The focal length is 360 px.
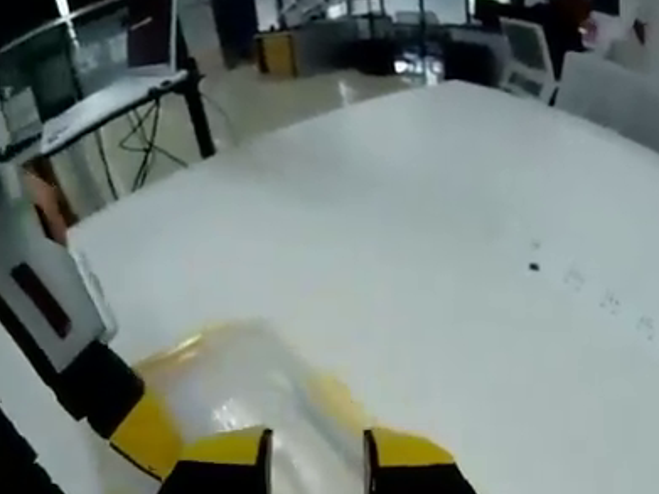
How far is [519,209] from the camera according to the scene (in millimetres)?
357

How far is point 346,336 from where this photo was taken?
0.251 metres

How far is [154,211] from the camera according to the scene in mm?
442

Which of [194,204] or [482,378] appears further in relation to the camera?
[194,204]

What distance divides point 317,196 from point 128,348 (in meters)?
0.261

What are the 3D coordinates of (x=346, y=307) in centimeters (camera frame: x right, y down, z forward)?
(1.3, 4.7, 27.3)

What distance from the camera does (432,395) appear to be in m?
0.206

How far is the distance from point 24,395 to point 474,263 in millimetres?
431

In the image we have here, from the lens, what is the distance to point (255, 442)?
93 mm

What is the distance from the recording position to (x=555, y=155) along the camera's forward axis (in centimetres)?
46.6

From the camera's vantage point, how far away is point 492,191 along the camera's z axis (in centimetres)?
39.0

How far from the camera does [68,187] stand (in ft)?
5.597

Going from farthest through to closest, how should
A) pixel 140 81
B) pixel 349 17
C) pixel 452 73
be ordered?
pixel 349 17 → pixel 452 73 → pixel 140 81

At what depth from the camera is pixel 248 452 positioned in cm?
8.6

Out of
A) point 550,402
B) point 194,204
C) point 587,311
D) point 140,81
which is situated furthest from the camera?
point 140,81

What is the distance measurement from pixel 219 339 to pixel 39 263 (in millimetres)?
192

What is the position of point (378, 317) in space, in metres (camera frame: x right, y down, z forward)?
(0.037, 0.052, 0.262)

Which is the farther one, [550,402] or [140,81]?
[140,81]

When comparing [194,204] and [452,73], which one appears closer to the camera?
[194,204]

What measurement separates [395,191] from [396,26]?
466.9 centimetres

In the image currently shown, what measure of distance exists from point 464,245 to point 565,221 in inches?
5.53

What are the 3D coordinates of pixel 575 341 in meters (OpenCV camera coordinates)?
(0.188, 0.067, 0.218)

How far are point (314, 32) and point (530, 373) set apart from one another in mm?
5010
